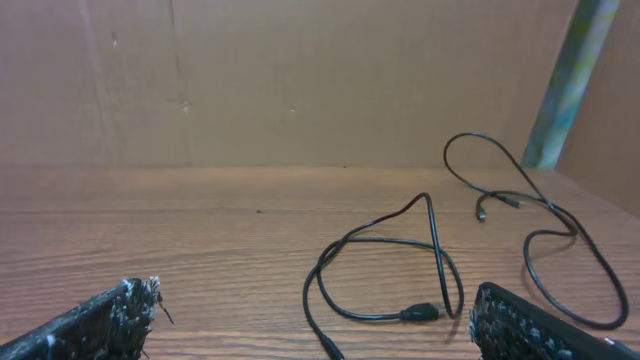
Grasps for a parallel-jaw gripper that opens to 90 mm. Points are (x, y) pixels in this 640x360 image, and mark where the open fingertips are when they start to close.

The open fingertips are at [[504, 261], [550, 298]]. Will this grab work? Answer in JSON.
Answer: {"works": false, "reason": "slips"}

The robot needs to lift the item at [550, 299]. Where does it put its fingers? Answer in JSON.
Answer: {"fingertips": [[498, 267], [546, 275]]}

